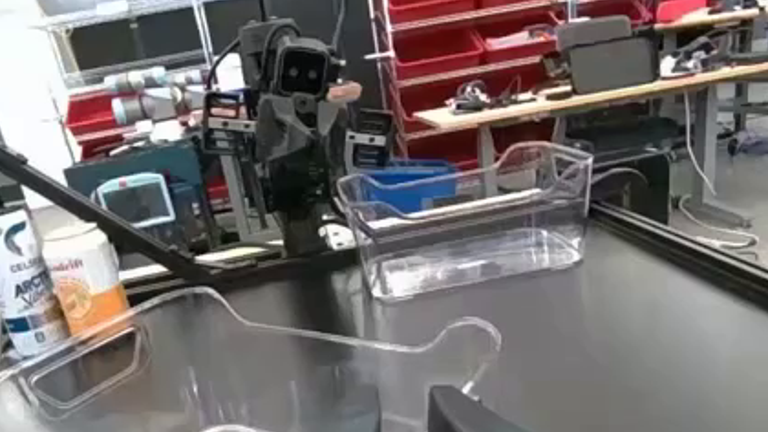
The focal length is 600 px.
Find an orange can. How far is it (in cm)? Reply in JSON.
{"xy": [79, 251], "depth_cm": 59.9}
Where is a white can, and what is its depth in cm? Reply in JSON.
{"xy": [2, 233], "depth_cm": 59.5}
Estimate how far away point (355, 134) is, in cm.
59.7
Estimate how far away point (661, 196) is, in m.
2.25
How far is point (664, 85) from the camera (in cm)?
250.9
